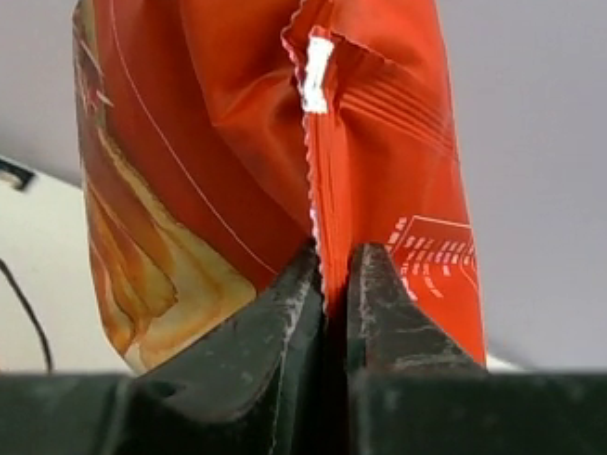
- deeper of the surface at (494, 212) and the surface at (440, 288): the surface at (494, 212)
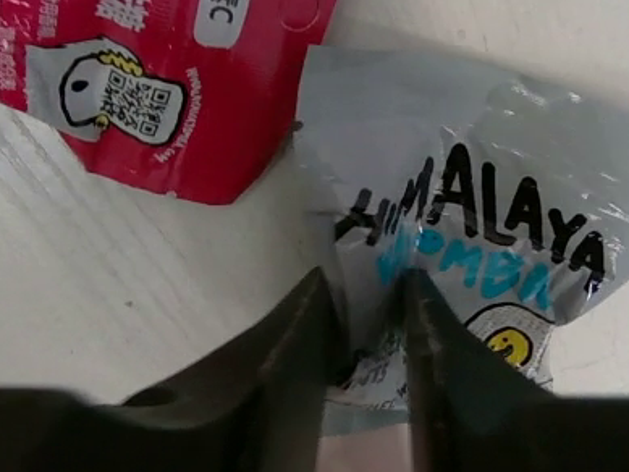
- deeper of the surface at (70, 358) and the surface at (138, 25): the surface at (70, 358)
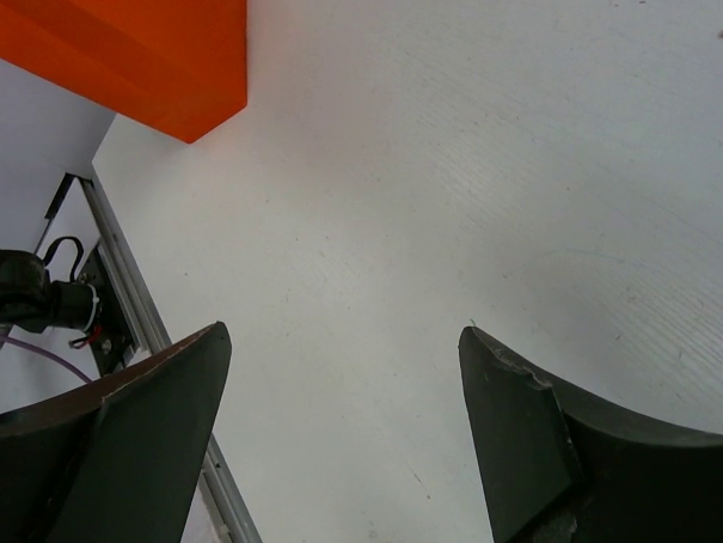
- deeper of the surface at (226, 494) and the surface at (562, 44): the surface at (226, 494)
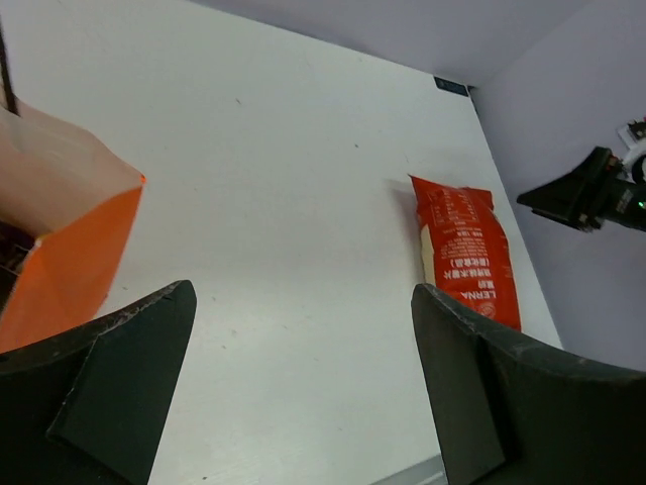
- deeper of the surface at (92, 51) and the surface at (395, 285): the surface at (395, 285)
